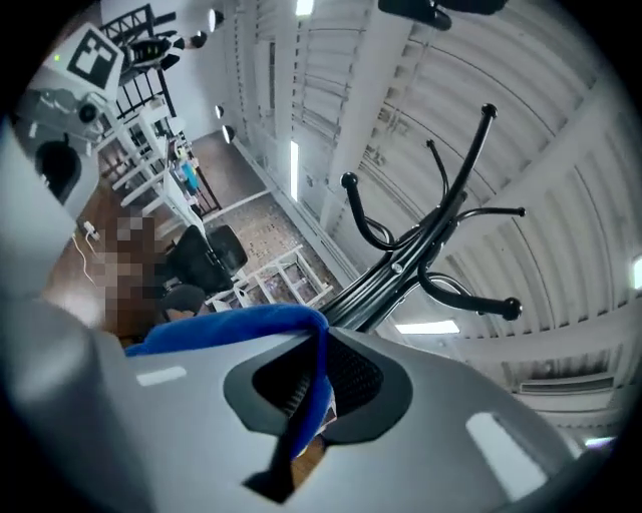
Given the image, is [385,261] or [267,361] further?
[385,261]

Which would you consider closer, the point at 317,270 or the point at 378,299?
the point at 378,299

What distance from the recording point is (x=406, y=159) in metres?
1.404

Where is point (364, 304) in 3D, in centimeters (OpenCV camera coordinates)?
(4.4, 5.4, 15.7)

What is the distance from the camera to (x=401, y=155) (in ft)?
4.673

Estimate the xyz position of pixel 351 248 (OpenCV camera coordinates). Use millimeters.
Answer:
(635, -114, 3402)

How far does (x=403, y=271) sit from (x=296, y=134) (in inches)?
141.27

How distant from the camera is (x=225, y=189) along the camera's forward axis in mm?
3742

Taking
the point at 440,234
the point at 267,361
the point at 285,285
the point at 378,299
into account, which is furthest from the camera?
the point at 285,285

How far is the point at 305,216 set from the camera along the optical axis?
354.2 cm

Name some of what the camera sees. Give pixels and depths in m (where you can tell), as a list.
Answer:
- blue cloth [237, 326]
- pole [407, 261]: 0.177 m

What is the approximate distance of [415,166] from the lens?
4.502 ft

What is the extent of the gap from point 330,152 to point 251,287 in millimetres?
2895

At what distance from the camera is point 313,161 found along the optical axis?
2768mm

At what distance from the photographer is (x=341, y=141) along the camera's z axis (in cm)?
158.0

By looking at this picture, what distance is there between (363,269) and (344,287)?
60.5 centimetres

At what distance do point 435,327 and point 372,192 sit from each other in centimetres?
196.5

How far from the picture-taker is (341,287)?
330.8 centimetres
